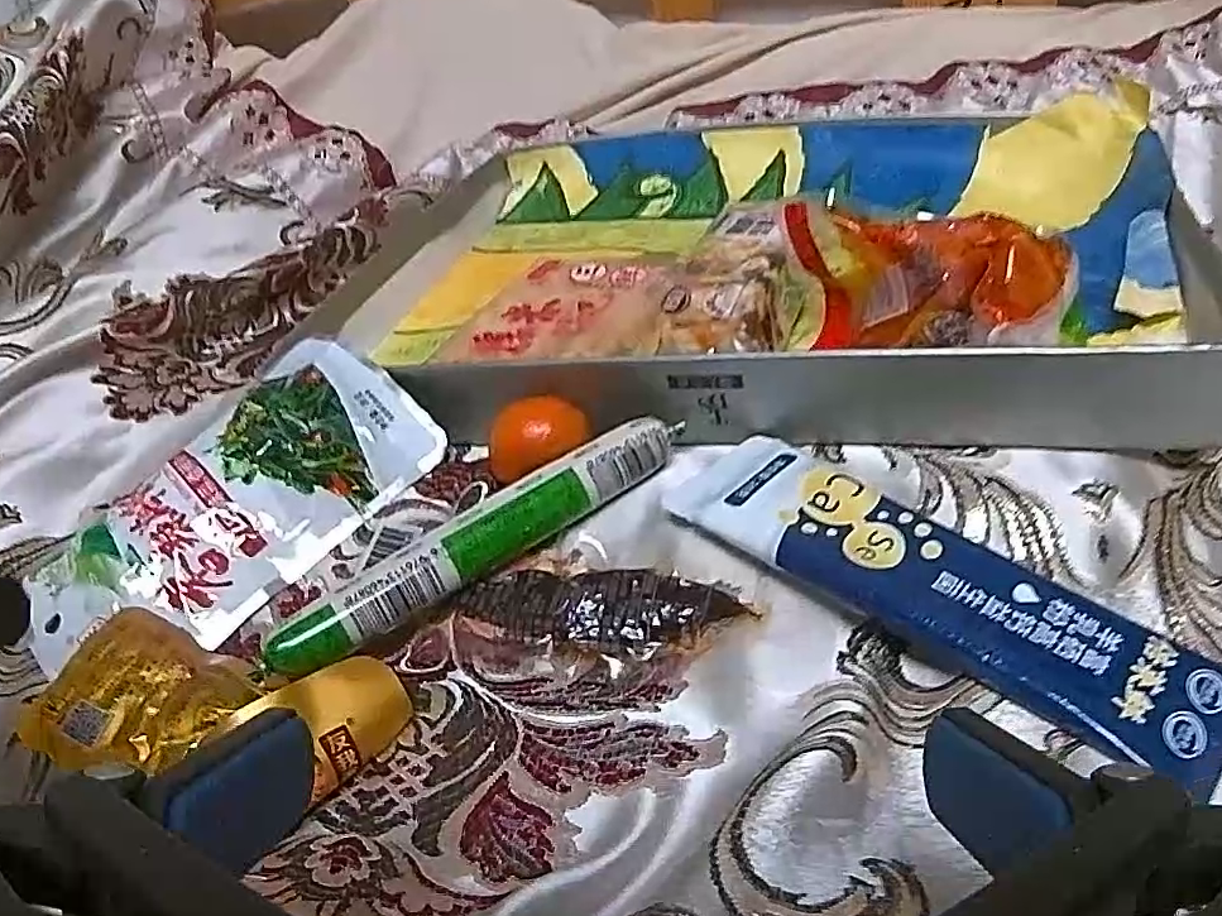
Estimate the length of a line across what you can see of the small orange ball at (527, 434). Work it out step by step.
Actual span ≈ 3.2 cm
Endpoints: (489, 454), (577, 409)
Span in pixels = √((577 − 489)² + (454 − 409)²) = 99 px
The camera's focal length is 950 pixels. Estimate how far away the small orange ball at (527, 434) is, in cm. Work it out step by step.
Distance = focal length × actual span / span in pixels = 950 × 3.2 / 99 = 30.7 cm
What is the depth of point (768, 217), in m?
0.370
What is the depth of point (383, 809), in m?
0.218
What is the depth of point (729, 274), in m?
0.331
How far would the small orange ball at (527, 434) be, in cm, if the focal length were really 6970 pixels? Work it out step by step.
Distance = focal length × actual span / span in pixels = 6970 × 3.2 / 99 = 225.3 cm
